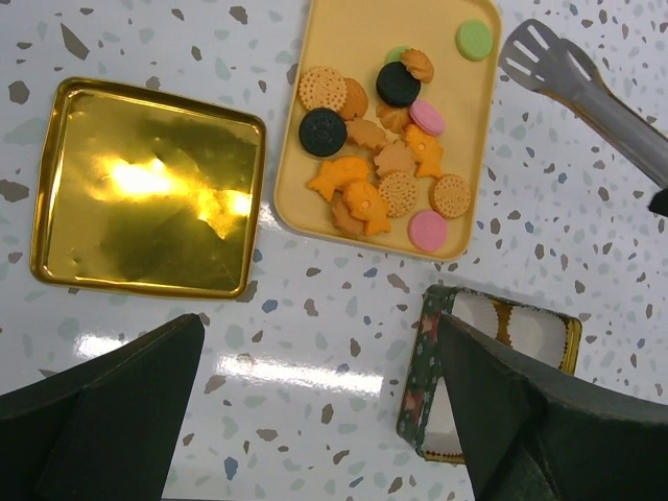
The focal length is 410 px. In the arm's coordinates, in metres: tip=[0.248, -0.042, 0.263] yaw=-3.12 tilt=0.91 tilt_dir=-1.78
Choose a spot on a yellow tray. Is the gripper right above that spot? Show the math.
Yellow tray: pixel (147, 209)
Spot straight below the gripper: (254, 287)
Error right in the image: about -0.095 m
Error up in the image: about 0.071 m
Image right, in the arm's axes = (cos(yaw), sin(yaw)) = (cos(-3.12), sin(-3.12)) = (-1.000, -0.022)
Image up, in the arm's axes = (-sin(yaw), cos(yaw)) = (0.022, -1.000)
Move = error right * image right + error up * image up = -0.095 * (-1.000, -0.022) + 0.071 * (0.022, -1.000) = (0.097, -0.069) m
New position = tip + move = (0.248, -0.042) + (0.097, -0.069) = (0.345, -0.111) m
Length of the move = sqrt(0.097^2 + (-0.069)^2) = 0.119 m
Lined up (within 0.02 m)? 0.119 >= 0.02, so no
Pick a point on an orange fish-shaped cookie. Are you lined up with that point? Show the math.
Orange fish-shaped cookie: pixel (349, 169)
Spot straight below the gripper: (254, 287)
Error right in the image: about 0.088 m
Error up in the image: about 0.115 m
Image right, in the arm's axes = (cos(yaw), sin(yaw)) = (cos(-3.12), sin(-3.12)) = (-1.000, -0.022)
Image up, in the arm's axes = (-sin(yaw), cos(yaw)) = (0.022, -1.000)
Move = error right * image right + error up * image up = 0.088 * (-1.000, -0.022) + 0.115 * (0.022, -1.000) = (-0.085, -0.117) m
New position = tip + move = (0.248, -0.042) + (-0.085, -0.117) = (0.163, -0.159) m
Length of the move = sqrt((-0.085)^2 + (-0.117)^2) = 0.145 m
Lined up (within 0.02 m)? 0.145 >= 0.02, so no
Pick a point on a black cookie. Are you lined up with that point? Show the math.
Black cookie: pixel (398, 88)
Spot straight below the gripper: (254, 287)
Error right in the image: about 0.137 m
Error up in the image: about 0.200 m
Image right, in the arm's axes = (cos(yaw), sin(yaw)) = (cos(-3.12), sin(-3.12)) = (-1.000, -0.022)
Image up, in the arm's axes = (-sin(yaw), cos(yaw)) = (0.022, -1.000)
Move = error right * image right + error up * image up = 0.137 * (-1.000, -0.022) + 0.200 * (0.022, -1.000) = (-0.133, -0.203) m
New position = tip + move = (0.248, -0.042) + (-0.133, -0.203) = (0.115, -0.245) m
Length of the move = sqrt((-0.133)^2 + (-0.203)^2) = 0.243 m
Lined up (within 0.02 m)? 0.243 >= 0.02, so no
